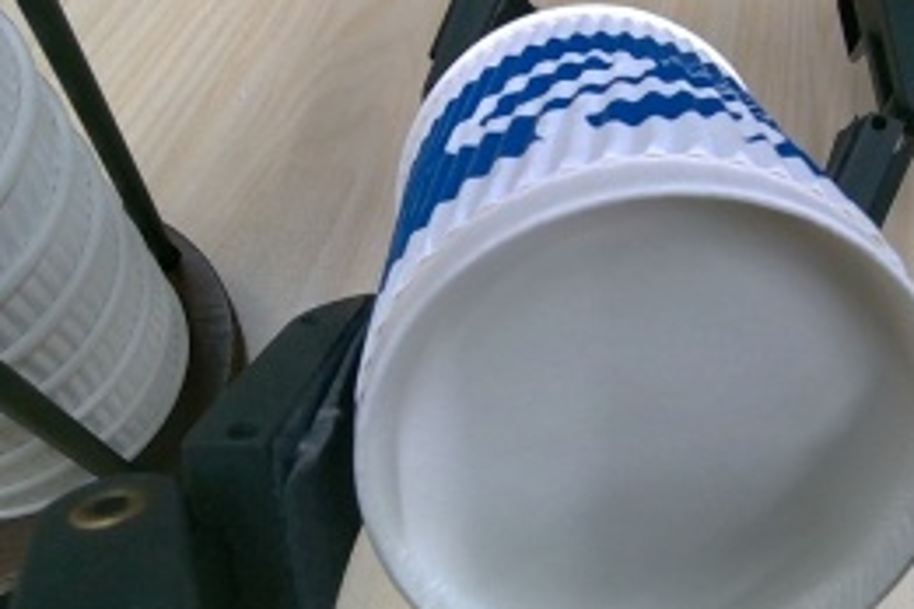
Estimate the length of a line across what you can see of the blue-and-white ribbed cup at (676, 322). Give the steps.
Physical size ≈ 5.7 cm
Endpoints: (392, 580), (831, 183)
Apparent size = √((831 - 392)² + (580 - 183)²) = 592 px
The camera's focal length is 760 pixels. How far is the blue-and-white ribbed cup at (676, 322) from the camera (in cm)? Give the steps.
Distance = focal length × physical size / apparent size = 760 × 5.7 / 592 = 7.3 cm
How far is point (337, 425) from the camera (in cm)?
7.8
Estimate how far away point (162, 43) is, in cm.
27.4
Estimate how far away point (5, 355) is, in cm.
13.2
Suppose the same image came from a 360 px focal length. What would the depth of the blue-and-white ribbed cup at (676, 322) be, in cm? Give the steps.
Distance = focal length × physical size / apparent size = 360 × 5.7 / 592 = 3.5 cm
